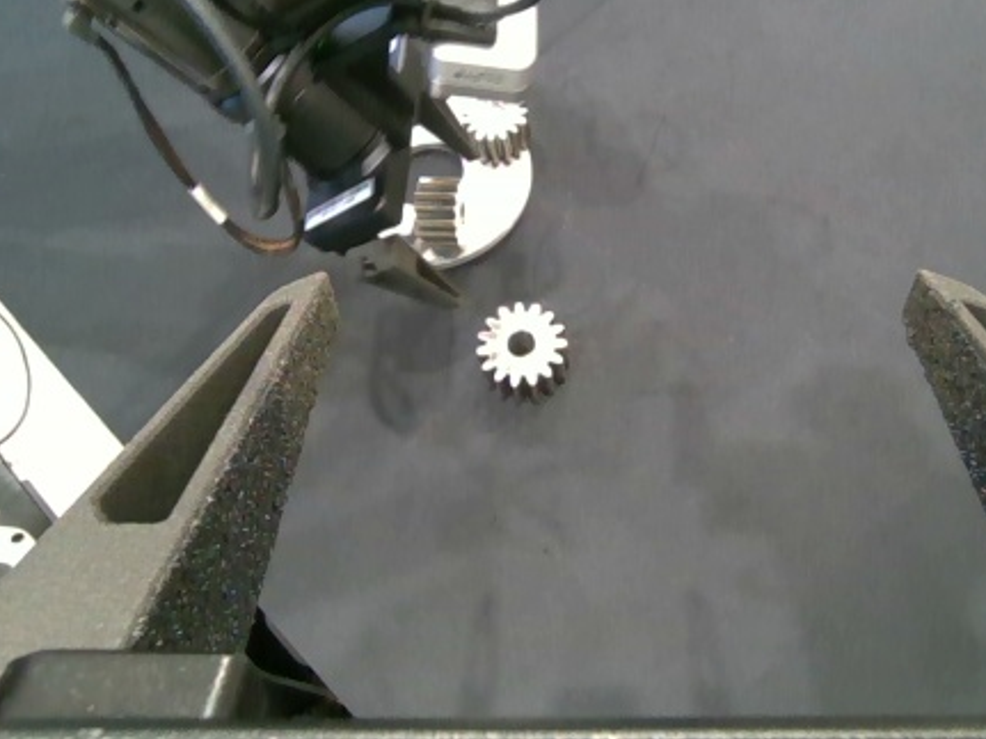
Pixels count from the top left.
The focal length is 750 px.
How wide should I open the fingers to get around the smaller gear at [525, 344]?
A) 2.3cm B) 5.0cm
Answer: B)
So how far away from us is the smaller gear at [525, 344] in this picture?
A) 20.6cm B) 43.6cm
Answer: B)
